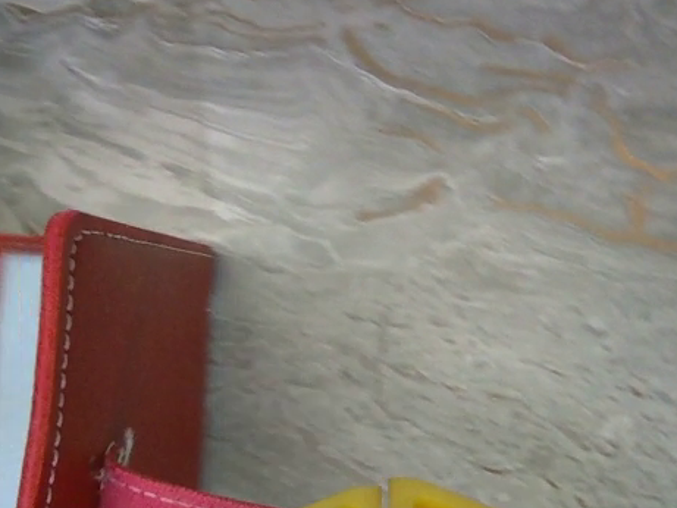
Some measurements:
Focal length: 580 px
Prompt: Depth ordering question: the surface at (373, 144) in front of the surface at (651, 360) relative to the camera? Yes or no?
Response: No

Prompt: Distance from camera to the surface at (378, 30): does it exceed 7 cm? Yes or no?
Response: Yes

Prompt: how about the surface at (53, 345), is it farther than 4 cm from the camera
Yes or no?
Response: Yes

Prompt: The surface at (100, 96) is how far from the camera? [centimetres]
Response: Approx. 19.7 cm

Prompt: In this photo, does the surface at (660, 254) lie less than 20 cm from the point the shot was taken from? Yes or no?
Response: Yes

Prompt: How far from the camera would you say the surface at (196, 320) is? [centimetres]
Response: Approx. 15.7 cm

